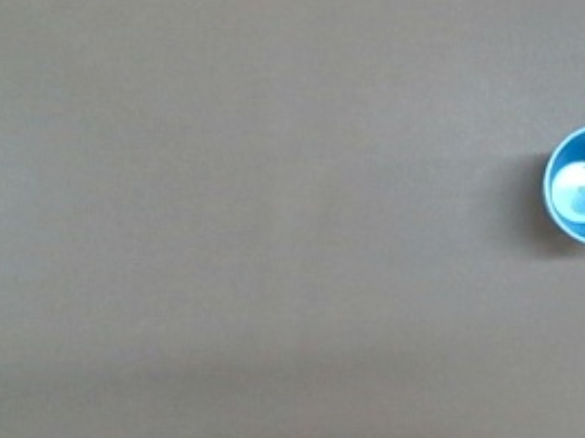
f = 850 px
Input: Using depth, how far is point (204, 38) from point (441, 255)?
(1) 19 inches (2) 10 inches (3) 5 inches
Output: 2
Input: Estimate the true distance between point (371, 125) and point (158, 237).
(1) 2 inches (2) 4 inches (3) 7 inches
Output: 3
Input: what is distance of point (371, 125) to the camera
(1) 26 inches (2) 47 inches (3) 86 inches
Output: 1
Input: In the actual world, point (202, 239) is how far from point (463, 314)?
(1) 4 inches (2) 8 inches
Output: 2
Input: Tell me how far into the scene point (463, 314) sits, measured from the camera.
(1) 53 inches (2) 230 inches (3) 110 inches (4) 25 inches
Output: 4
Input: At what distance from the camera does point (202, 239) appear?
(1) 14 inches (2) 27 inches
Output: 2
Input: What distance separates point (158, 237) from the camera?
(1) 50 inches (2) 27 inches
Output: 2
